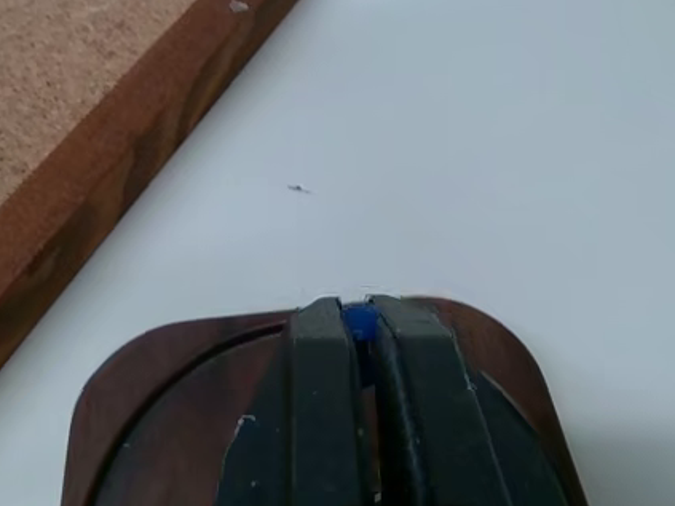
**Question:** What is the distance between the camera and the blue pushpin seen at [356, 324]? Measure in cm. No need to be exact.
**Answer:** 9

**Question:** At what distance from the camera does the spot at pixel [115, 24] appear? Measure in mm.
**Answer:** 182

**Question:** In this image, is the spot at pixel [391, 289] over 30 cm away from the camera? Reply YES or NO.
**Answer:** NO

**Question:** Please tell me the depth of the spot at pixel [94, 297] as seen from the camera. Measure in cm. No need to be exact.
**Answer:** 14

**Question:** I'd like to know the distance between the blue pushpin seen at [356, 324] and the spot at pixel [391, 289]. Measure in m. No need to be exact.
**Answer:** 0.05

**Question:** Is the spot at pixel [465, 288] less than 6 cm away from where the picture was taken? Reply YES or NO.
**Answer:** NO

